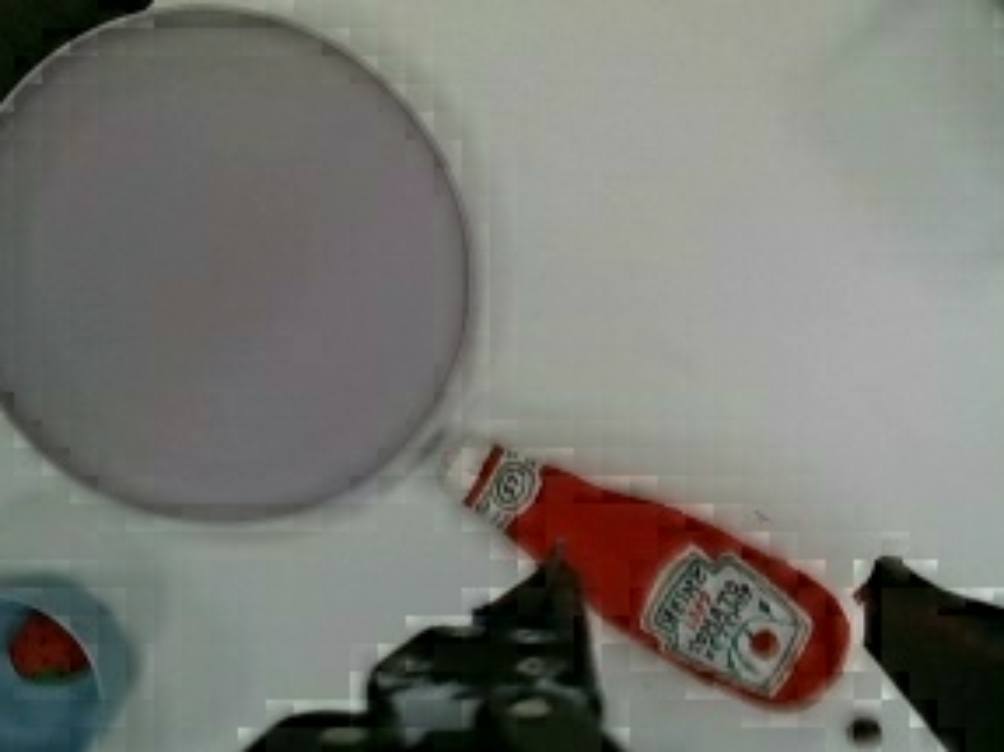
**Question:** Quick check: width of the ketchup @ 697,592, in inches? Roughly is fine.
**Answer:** I'd put it at 2 inches.

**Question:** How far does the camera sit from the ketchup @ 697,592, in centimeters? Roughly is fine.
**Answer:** Close to 51 centimeters.

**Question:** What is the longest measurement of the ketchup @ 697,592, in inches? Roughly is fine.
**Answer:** 8 inches.

